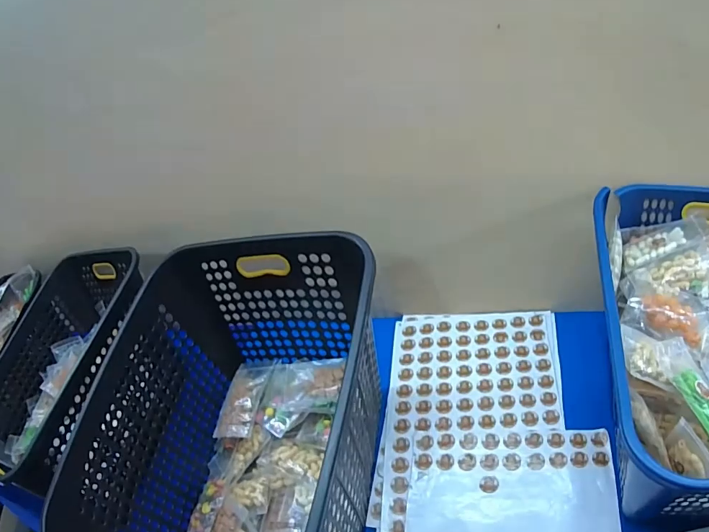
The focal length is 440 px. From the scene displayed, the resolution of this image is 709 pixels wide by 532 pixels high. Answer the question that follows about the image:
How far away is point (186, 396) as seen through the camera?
777 mm

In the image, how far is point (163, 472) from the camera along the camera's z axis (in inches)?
26.70

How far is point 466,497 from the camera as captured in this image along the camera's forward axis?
0.63m

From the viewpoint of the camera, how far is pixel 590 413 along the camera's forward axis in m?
0.67

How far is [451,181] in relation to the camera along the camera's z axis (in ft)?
2.73

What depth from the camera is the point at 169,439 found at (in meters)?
0.72

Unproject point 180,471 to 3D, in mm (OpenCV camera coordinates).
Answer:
(-351, 352, 717)

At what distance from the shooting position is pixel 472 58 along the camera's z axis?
829 millimetres

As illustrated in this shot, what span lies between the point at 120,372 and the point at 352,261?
42.8cm

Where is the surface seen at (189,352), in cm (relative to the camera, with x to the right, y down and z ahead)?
(-33.1, 15.2, 81.6)

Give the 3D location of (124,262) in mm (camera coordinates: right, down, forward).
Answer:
(-540, -28, 925)

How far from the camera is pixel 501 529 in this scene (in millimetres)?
568

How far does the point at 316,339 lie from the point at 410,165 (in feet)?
1.16

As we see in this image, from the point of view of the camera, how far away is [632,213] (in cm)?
65.9
